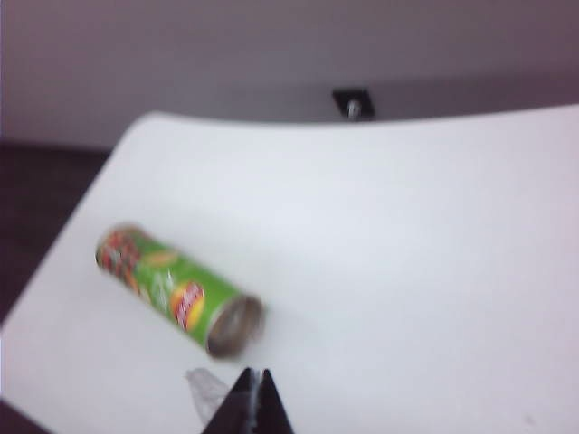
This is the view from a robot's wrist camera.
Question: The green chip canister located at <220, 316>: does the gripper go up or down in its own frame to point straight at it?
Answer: down

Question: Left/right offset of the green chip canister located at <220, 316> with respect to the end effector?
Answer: 62 millimeters left

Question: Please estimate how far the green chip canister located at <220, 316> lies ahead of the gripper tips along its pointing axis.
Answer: 203 millimeters

